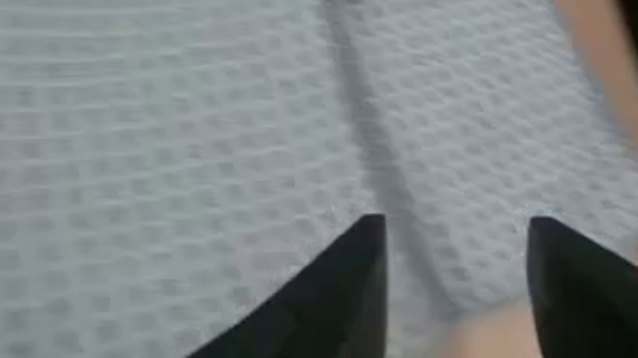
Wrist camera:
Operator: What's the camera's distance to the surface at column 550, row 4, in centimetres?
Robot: approximately 23.2 centimetres
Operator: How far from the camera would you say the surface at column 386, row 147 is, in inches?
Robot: approximately 7.6 inches
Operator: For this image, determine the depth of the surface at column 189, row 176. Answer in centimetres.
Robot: approximately 17.4 centimetres
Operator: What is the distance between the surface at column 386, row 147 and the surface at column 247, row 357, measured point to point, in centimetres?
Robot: approximately 13.5 centimetres
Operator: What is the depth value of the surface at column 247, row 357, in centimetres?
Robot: approximately 6.2 centimetres
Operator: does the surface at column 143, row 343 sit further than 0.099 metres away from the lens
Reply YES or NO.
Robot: YES
